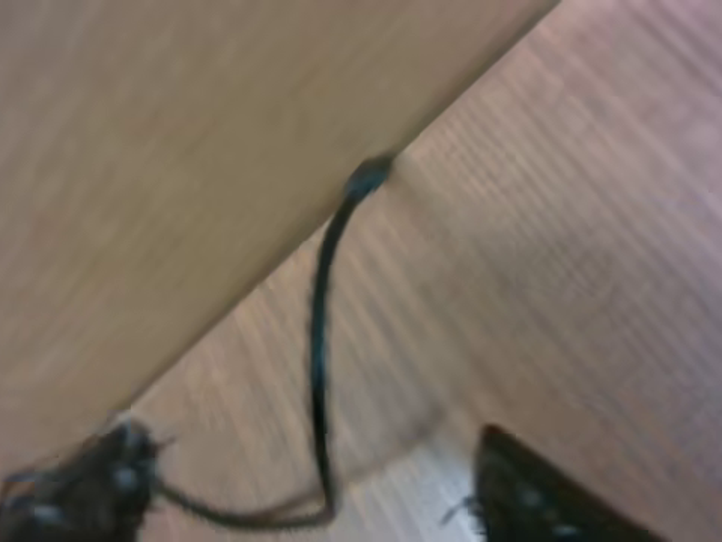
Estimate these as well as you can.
1. Tell me if the surface at [342, 259] is nearer to the camera than 90 mm.
A. No B. Yes
A.
2. The surface at [285, 447] and the surface at [509, 237]: which of them is farther from the lens?
A. the surface at [509, 237] B. the surface at [285, 447]
B.
3. Does the surface at [51, 214] appear deeper in the image than the surface at [417, 137]?
A. Yes B. No
B.
4. What distance is the surface at [618, 133] from the camera at?
A. 322 mm B. 149 mm
B.
5. In this picture, how far from the camera is the surface at [668, 35]?
A. 48 mm B. 146 mm C. 101 mm D. 70 mm
B.
